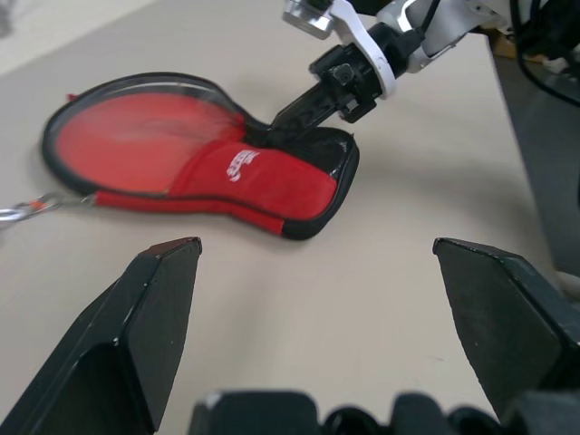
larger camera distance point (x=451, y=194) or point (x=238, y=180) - Point (x=451, y=194)
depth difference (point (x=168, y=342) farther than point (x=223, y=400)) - 2 centimetres
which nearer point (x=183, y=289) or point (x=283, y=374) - Point (x=183, y=289)
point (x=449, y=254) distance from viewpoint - 10 centimetres
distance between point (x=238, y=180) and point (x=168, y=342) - 21 centimetres
